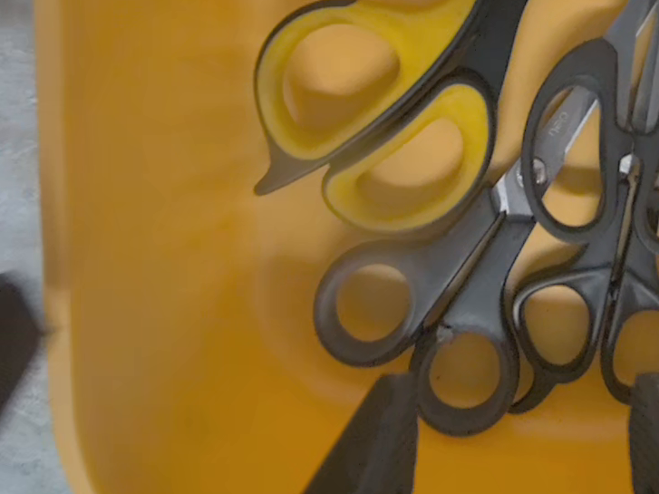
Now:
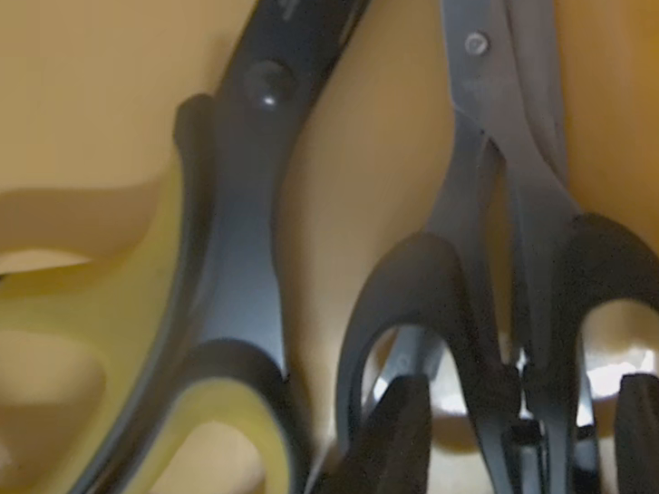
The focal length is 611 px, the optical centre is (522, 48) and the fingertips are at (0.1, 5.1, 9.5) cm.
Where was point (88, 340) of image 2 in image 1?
[403, 43]
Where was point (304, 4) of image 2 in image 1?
out of view
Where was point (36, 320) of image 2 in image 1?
[381, 22]
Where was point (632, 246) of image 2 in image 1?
out of view
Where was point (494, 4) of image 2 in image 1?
out of view
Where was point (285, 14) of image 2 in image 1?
out of view
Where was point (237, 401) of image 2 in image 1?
[471, 103]
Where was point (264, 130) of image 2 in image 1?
out of view
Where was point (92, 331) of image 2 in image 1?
[408, 38]
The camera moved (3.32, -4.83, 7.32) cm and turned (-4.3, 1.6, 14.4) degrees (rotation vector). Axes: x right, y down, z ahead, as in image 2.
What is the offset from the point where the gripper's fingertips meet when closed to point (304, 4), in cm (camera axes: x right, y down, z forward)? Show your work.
Same point in image 1: out of view, so can't triangulate
Estimated depth ~ 9.6 cm
Right of the camera = (x - centre x) * depth / focal length = (304 - 522) * 9.6 / 611 = -3.4 cm
Down from the camera = (y - centre y) * depth / focal length = (4 - 48) * 9.6 / 611 = -0.7 cm
Offset = (right, down, depth) - fingertips = (-3.4, -0.7, 9.6) - (0.1, 5.1, 9.5) = (-3.5, -5.8, 0.1) cm
Between the fingers? no
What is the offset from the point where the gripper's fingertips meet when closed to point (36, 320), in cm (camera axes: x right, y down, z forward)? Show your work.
Same point in image 1: (381, 22)
Lens distortion: small
With the camera's turn undone = (381, 22) rotated by (4.3, -1.6, -14.4) degrees = (355, 15)
Parallax in x = 355 - 36 = 319 px
Pixels from centre = 355 - 522 = -167 px
Depth = (focal length * move right - pixels from centre * move ahead) / parallax = (611 * 3.32 - (-167) * 7.32) / 319 = (2028.52 - (-1222.44)) / 319 = 3250.96 / 319 = 10.2 cm
Right of the camera ~ -8.1 cm
Down from the camera ~ 4.2 cm
Offset = (right, down, depth) - fingertips = (-8.1, 4.2, 10.2) - (0.1, 5.1, 9.5) = (-8.2, -0.9, 0.7) cm
Between the fingers? no
